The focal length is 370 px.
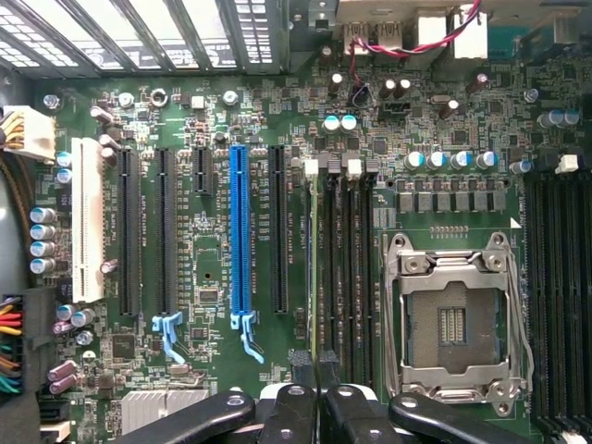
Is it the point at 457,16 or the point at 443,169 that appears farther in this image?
the point at 443,169

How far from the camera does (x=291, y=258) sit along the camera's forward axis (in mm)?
203

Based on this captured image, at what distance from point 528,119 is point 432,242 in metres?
0.091

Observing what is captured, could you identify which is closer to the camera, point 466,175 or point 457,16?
point 457,16

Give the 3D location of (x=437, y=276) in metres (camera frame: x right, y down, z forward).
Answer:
(0.077, 0.027, 0.196)

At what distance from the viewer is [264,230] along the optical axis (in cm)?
20.3

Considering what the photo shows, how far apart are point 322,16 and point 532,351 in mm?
212

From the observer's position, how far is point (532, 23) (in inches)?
7.52

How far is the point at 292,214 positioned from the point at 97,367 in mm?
138

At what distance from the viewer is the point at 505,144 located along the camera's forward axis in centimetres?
20.7

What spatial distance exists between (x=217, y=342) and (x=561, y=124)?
0.750 ft

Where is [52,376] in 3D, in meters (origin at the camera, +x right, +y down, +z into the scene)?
(-0.127, 0.078, 0.188)

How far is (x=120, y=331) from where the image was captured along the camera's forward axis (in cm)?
20.1

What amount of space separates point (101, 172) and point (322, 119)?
0.413 ft

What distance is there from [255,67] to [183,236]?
0.330ft

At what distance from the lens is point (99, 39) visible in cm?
16.7

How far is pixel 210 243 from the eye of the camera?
8.00 inches

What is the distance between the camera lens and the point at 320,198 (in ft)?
0.663

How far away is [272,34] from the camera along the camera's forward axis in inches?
6.46

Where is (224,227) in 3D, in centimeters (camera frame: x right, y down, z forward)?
(-4.0, 0.0, 20.3)
